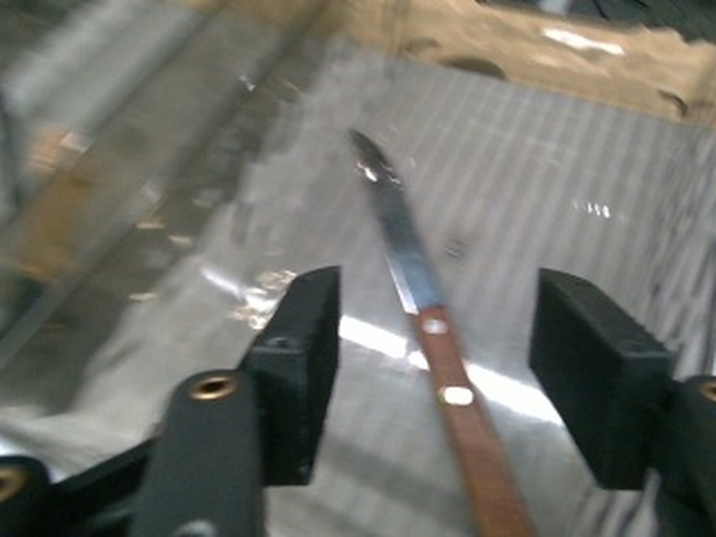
Looking at the spot at pixel (504, 32) and the spot at pixel (106, 274), what sits nearer the lens is the spot at pixel (106, 274).
The camera sees the spot at pixel (175, 370) at a depth of 20.0cm.
Along the camera's viewing axis, the spot at pixel (470, 135) is 24.1cm out.
